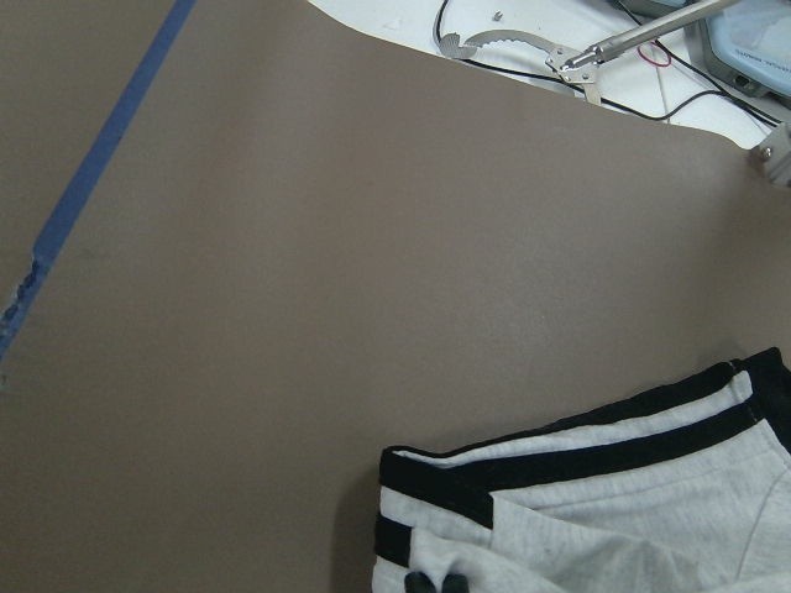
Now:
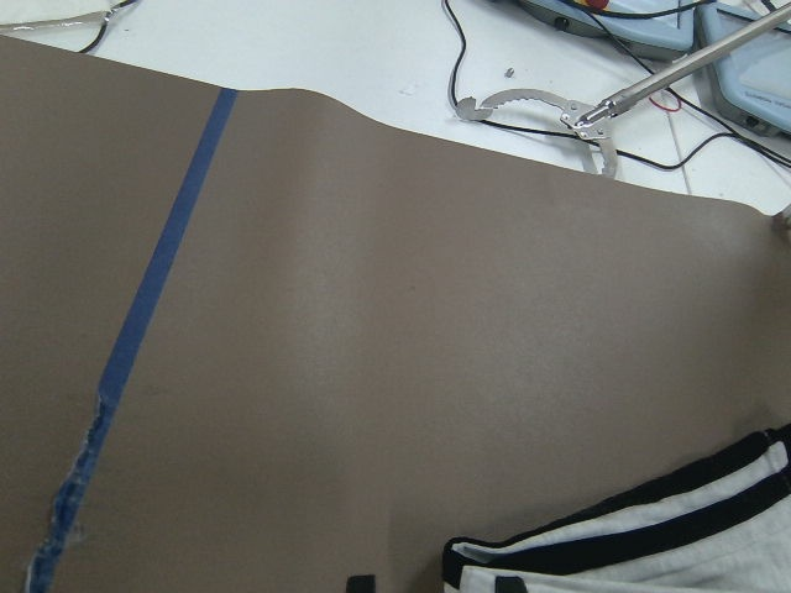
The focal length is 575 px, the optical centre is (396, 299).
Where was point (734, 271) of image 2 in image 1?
[706, 197]
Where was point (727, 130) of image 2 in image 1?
[716, 88]
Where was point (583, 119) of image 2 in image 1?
[569, 63]
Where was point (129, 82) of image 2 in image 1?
out of view
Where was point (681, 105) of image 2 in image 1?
[671, 61]
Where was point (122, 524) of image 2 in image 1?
[46, 376]
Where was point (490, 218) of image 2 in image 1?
[458, 126]
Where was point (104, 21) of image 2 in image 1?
out of view
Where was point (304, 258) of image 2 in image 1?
[261, 146]
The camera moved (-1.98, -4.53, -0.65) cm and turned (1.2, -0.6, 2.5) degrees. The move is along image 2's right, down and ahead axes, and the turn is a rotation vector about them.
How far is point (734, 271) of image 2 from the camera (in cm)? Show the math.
In image 1: (706, 197)
Lens distortion: small
Without the rotation = (706, 197) rotated by (-1.2, 0.6, -2.5) degrees = (708, 195)
Shift in y = 195 − 271 = -76 px
Pixels from centre = 195 − 299 = -104 px
Depth = (focal length × move down − pixels from centre × move ahead) ÷ shift = (575 × (-4.53) − (-104) × (-0.65)) ÷ (-76) = (-2604.75 − 67.6) ÷ (-76) = -2672.35 ÷ (-76) = 35.2 cm
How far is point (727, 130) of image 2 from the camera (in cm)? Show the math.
In image 1: (716, 88)
Lens distortion: small
Without the rotation = (716, 88) rotated by (-1.2, 0.6, -2.5) degrees = (712, 87)
Shift in y = 87 − 130 = -43 px
Pixels from centre = 87 − 299 = -212 px
Depth = (focal length × move down − pixels from centre × move ahead) ÷ shift = (575 × (-4.53) − (-212) × (-0.65)) ÷ (-43) = (-2604.75 − 137.8) ÷ (-43) = -2742.55 ÷ (-43) = 63.8 cm
